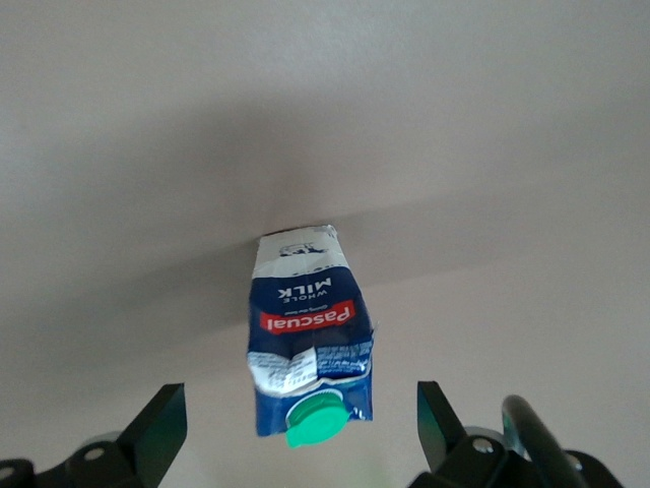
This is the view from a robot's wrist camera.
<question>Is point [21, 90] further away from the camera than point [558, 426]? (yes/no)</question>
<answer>no</answer>
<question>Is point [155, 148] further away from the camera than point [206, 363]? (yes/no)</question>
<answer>no</answer>
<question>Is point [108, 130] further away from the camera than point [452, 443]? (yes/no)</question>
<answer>yes</answer>
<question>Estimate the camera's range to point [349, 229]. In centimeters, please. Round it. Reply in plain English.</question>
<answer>Around 39 centimeters.</answer>
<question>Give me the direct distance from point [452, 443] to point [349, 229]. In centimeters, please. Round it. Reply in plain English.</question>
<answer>Approximately 28 centimeters.</answer>
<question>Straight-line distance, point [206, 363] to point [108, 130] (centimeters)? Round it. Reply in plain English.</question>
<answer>About 26 centimeters apart.</answer>
